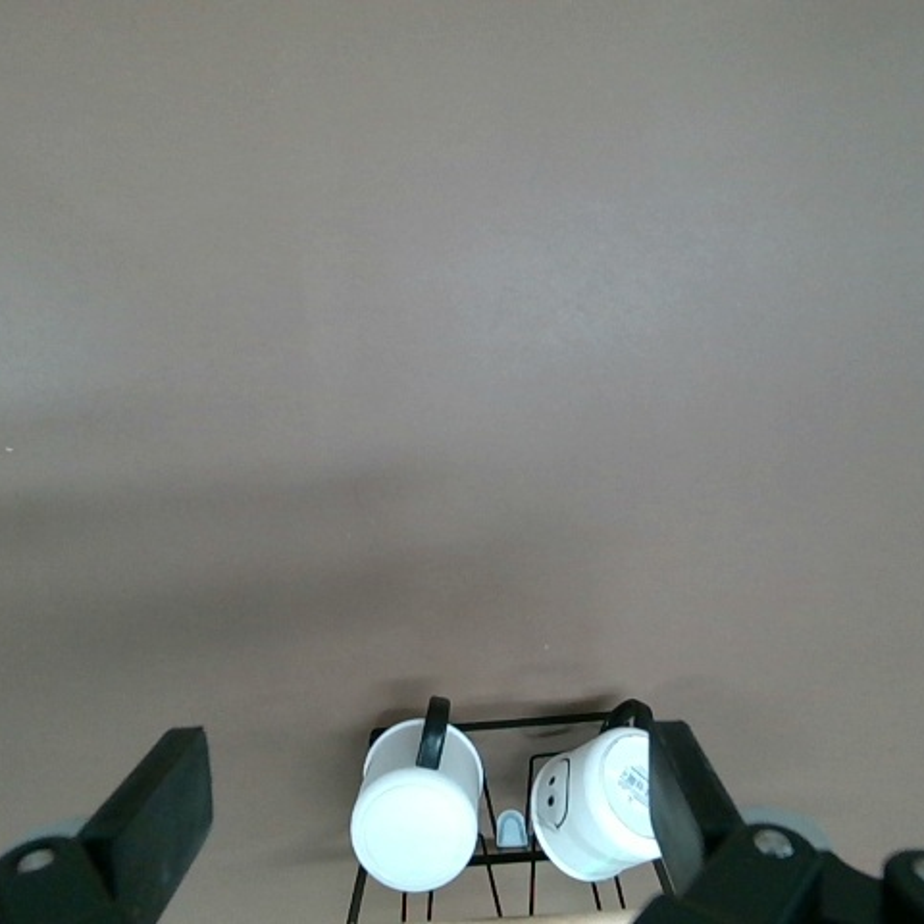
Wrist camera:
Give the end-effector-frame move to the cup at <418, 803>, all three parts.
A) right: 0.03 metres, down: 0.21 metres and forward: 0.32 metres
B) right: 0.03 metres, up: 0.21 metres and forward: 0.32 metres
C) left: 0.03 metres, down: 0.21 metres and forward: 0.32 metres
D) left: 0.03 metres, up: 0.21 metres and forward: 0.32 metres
C
